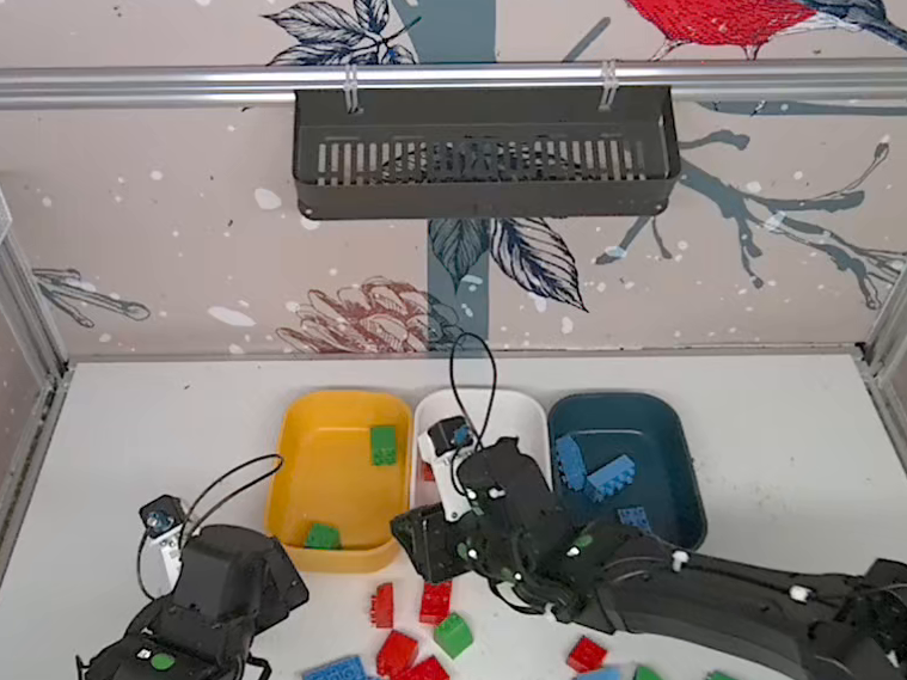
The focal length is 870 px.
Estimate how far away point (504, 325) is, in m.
1.25
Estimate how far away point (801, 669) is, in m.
0.52
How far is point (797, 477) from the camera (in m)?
1.10
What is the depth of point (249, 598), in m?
0.66
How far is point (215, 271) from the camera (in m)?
1.18
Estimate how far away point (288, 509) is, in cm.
105.5
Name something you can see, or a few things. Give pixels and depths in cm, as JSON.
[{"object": "blue lego", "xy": [572, 463], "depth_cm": 107.2}]
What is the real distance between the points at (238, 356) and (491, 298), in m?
0.38
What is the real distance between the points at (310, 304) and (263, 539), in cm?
59.8
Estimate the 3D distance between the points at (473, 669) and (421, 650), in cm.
6.1
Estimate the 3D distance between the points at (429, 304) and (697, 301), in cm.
37.6
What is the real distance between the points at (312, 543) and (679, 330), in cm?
62.3
